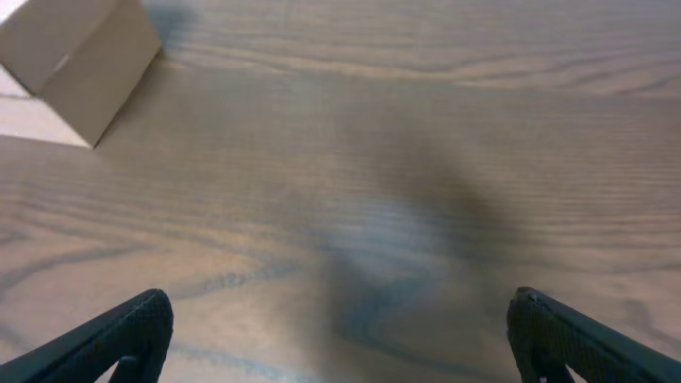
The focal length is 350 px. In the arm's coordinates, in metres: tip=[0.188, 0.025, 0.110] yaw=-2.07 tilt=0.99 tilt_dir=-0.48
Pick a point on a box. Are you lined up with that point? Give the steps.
Box: at (79, 44)
Spot straight below the gripper: (342, 362)
Offset right in the picture ~ -0.193 m
Offset up in the picture ~ 0.203 m
Picture right, in the arm's axes = (cos(yaw), sin(yaw)) = (cos(-2.07), sin(-2.07)) = (-0.479, -0.878)
Picture up, in the arm's axes = (-sin(yaw), cos(yaw)) = (0.878, -0.479)
Move = offset right * picture right + offset up * picture up = -0.193 * (-0.479, -0.878) + 0.203 * (0.878, -0.479) = (0.271, 0.072) m
Target = tip + move = (0.188, 0.025) + (0.271, 0.072) = (0.459, 0.097) m
Length of the move = sqrt(0.271**2 + 0.072**2) = 0.280 m
Lined up (within 0.02 m)? 0.280 >= 0.02, so no
